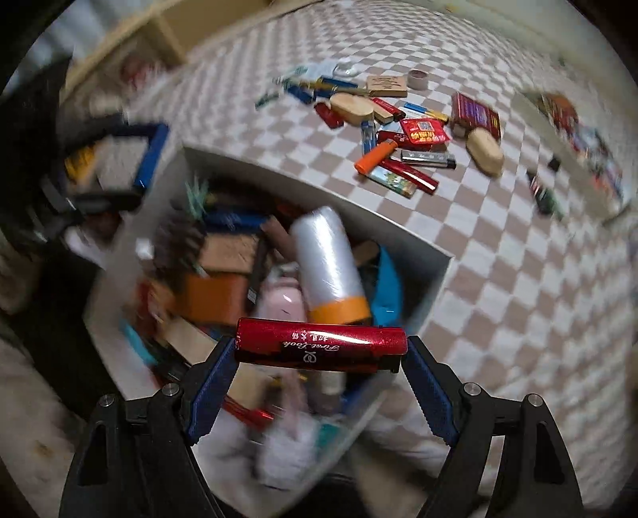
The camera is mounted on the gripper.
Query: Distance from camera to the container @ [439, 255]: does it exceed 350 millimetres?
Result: Nope.
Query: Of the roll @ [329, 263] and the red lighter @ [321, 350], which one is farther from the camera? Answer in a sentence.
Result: Out of the red lighter @ [321, 350] and the roll @ [329, 263], the one further from the camera is the roll.
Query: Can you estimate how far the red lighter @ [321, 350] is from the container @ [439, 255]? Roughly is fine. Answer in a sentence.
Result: Measured point to point, the container @ [439, 255] and the red lighter @ [321, 350] are 102 millimetres apart.
